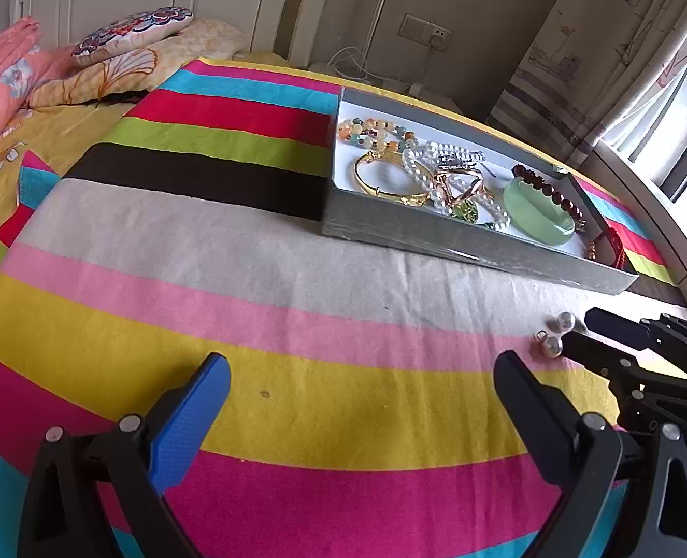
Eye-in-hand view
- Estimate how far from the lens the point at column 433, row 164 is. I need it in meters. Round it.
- 0.25 meters
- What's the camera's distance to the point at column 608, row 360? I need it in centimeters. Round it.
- 13 centimeters
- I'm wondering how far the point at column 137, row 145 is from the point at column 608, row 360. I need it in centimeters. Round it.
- 35 centimeters
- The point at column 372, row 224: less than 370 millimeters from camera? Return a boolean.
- true
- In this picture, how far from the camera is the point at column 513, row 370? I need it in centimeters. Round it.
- 9 centimeters
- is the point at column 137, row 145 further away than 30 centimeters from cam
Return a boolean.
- false
